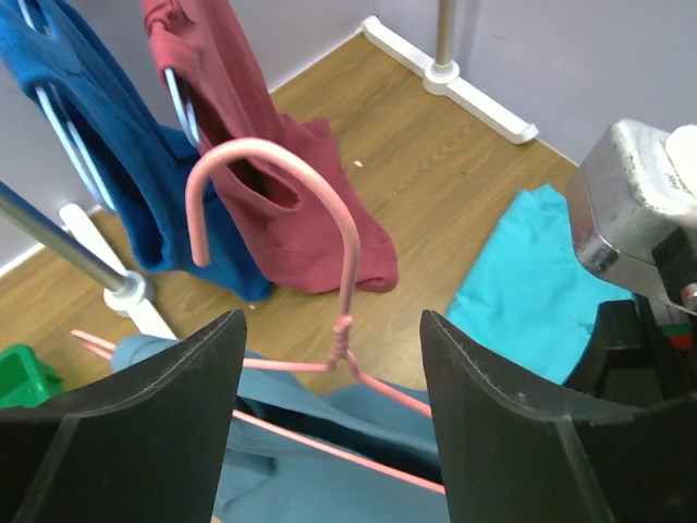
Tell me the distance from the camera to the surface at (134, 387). 0.083 m
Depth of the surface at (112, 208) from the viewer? 0.330 m
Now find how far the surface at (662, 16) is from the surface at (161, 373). 0.598 m
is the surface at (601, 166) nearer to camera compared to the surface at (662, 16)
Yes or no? yes
